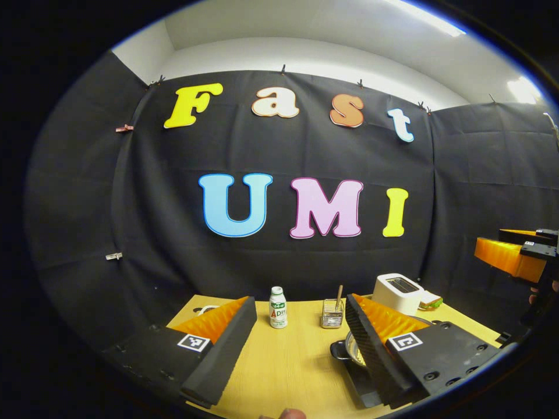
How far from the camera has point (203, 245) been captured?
0.797 metres

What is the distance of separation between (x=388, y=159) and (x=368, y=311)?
1002mm

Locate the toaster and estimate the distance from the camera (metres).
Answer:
[398,292], 0.472 metres

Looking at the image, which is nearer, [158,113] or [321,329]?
[321,329]

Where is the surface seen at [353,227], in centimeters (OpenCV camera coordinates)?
(36.1, 9.8, 85.3)

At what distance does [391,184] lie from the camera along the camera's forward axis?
0.854 metres

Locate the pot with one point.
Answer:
(342, 349)

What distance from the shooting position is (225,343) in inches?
2.71

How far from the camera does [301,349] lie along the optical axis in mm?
411

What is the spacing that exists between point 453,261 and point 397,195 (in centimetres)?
59.4

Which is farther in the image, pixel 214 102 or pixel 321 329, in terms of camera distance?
pixel 214 102

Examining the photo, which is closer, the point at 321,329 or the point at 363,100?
the point at 321,329

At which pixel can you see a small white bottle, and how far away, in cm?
(278, 307), 53.4 cm

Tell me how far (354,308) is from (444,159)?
51.53 inches

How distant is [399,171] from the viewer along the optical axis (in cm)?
85.5

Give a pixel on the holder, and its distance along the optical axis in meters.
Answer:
[332, 313], 0.532 meters

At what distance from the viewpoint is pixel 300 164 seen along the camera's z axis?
2.694 feet

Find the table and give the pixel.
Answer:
(289, 366)

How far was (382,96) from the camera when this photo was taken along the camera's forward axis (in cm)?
84.1

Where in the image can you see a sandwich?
(430, 301)

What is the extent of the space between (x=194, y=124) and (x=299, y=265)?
37.07 inches

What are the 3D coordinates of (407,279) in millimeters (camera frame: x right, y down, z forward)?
(486, 308, 543)

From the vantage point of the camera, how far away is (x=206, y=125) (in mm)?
777
